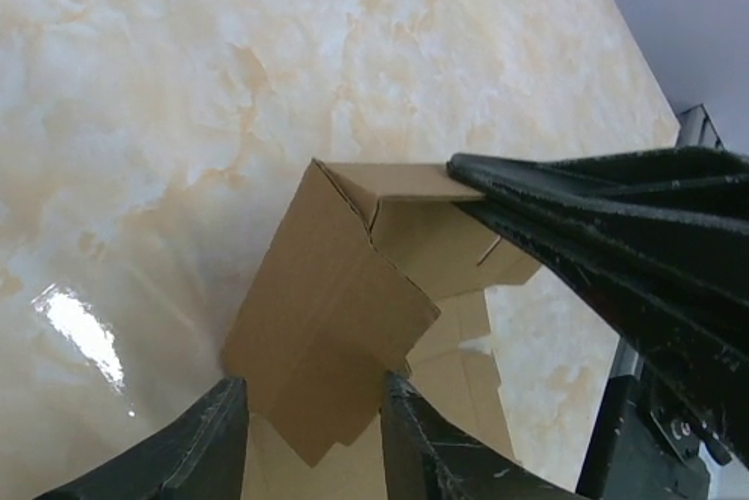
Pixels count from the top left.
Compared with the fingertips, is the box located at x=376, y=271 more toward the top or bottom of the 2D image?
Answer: top
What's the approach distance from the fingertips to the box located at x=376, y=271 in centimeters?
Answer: 2.0
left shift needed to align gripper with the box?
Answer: no
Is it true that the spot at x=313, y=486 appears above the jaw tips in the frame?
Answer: no
